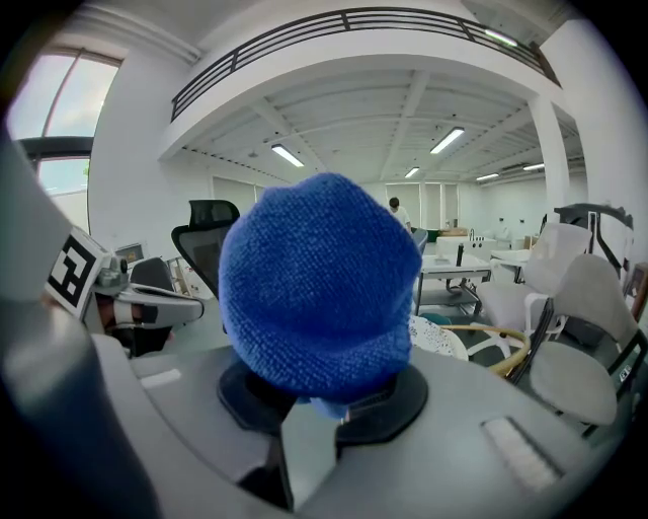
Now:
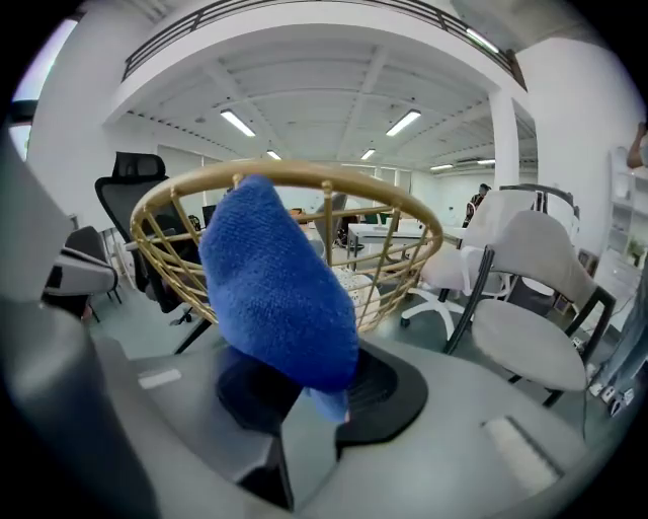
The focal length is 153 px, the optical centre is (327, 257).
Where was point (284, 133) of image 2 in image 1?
[329, 160]
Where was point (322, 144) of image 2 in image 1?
[365, 167]
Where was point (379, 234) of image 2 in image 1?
[441, 269]
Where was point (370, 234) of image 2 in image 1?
[433, 270]
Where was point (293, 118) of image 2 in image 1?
[337, 146]
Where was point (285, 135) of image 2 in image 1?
[330, 162]
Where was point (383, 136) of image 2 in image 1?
[426, 154]
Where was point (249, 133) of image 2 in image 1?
[297, 163]
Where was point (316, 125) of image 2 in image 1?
[360, 150]
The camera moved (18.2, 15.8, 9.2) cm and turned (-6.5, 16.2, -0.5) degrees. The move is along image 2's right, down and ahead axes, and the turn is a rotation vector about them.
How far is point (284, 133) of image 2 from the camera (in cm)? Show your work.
In image 1: (329, 160)
Lens distortion: too large to triangulate
Estimated depth ≈ 329.9 cm
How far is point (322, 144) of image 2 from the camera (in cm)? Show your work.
In image 1: (365, 167)
Lens distortion: too large to triangulate
Estimated depth ≈ 417.2 cm
